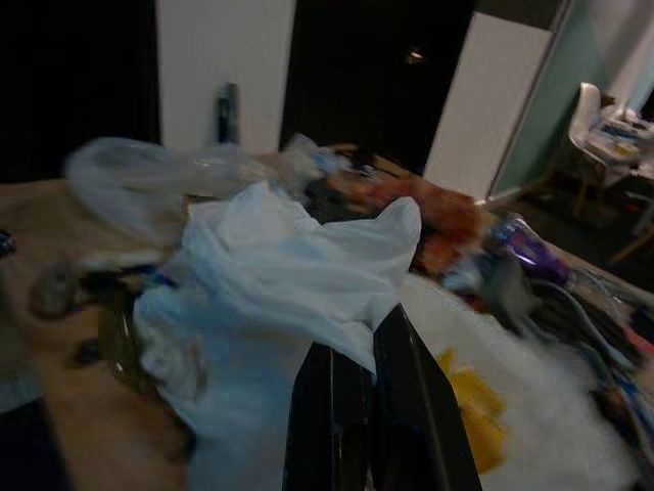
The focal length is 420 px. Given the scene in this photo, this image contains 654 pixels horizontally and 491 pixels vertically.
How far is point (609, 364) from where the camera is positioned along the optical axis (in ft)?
1.168

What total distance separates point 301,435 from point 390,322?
0.088 ft

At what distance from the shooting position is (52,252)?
42.8 centimetres

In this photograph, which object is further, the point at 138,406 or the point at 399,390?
the point at 138,406

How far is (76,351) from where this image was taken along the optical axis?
1.074 feet

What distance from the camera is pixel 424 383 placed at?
0.235 ft

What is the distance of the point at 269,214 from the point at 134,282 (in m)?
0.300

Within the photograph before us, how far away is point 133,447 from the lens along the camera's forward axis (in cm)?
27.6

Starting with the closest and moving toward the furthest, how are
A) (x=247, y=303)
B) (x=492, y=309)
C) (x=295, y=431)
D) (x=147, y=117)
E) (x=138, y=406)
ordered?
(x=295, y=431) < (x=247, y=303) < (x=138, y=406) < (x=492, y=309) < (x=147, y=117)

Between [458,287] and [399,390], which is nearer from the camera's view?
[399,390]

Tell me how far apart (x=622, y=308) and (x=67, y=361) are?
22.29 inches

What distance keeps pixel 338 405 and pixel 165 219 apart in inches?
18.00

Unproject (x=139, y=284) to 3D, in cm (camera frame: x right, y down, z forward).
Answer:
(-16.9, 4.3, 37.8)

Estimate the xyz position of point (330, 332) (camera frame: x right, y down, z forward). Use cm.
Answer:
(0.1, 1.8, 8.0)

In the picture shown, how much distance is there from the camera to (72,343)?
333 millimetres

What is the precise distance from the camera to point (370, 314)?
86 mm

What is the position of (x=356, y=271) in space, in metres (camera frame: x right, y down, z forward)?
(0.007, 0.007, 0.092)

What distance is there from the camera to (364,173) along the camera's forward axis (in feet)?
2.452

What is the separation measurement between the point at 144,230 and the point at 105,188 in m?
0.072

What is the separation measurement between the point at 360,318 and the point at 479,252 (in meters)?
0.438

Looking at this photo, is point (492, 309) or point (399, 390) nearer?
point (399, 390)

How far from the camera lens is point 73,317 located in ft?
1.158

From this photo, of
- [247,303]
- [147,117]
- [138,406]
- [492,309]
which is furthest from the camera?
[147,117]
